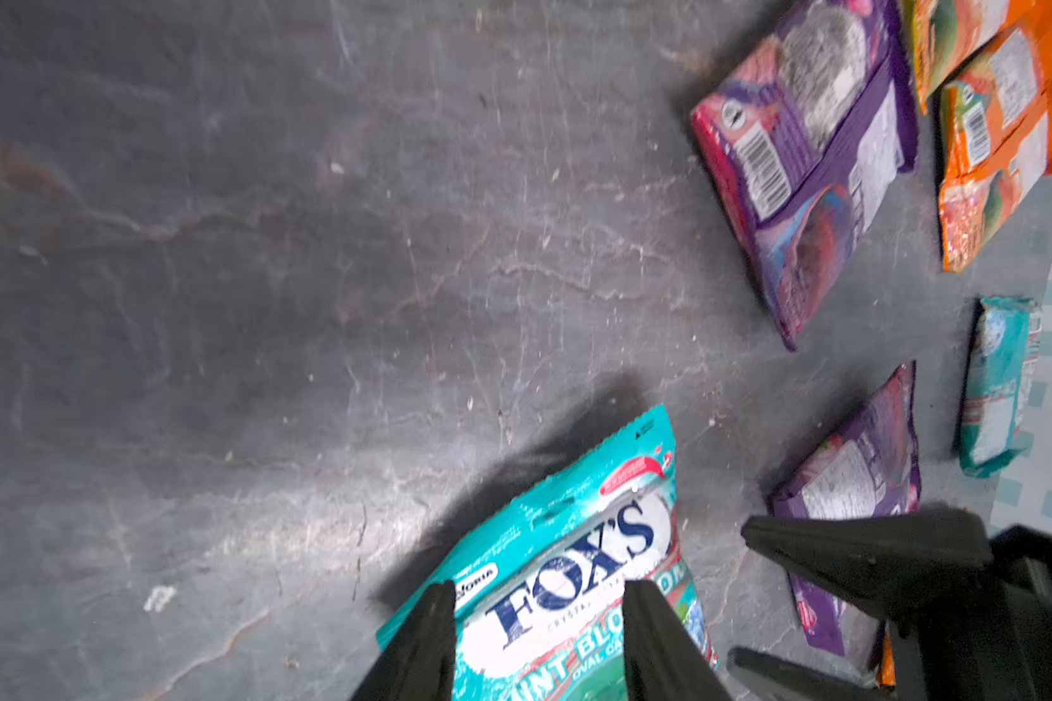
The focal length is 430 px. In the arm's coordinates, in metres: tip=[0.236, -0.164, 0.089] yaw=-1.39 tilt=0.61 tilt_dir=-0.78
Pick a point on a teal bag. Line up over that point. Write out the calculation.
Teal bag: pixel (541, 568)
Where the gripper would land: (432, 486)
Gap right in the image ~ 0.036 m
Gap up in the image ~ -0.032 m
Image right, in the arm's axes = (cos(yaw), sin(yaw)) = (cos(-1.39), sin(-1.39)) = (0.180, -0.984)
Image up, in the arm's axes = (-sin(yaw), cos(yaw)) = (0.984, 0.180)
Move = gap right * image right + gap up * image up = 0.036 * (0.180, -0.984) + (-0.032) * (0.984, 0.180) = (-0.025, -0.041) m
Target = tip + move = (0.236, -0.164) + (-0.025, -0.041) = (0.211, -0.205) m
Length of the move = sqrt((-0.025)**2 + (-0.041)**2) = 0.048 m
Lined up already (within 0.02 m)? 0.048 >= 0.02, so no
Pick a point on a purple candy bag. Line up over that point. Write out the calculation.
Purple candy bag: pixel (803, 128)
Where the gripper would land: (432, 486)
Gap right in the image ~ 0.167 m
Gap up in the image ~ 0.137 m
Image right, in the arm's axes = (cos(yaw), sin(yaw)) = (cos(-1.39), sin(-1.39)) = (0.180, -0.984)
Image up, in the arm's axes = (-sin(yaw), cos(yaw)) = (0.984, 0.180)
Move = gap right * image right + gap up * image up = 0.167 * (0.180, -0.984) + 0.137 * (0.984, 0.180) = (0.165, -0.140) m
Target = tip + move = (0.236, -0.164) + (0.165, -0.140) = (0.401, -0.304) m
Length of the move = sqrt(0.165**2 + (-0.140)**2) = 0.216 m
Lined up already (within 0.02 m)? 0.216 >= 0.02, so no
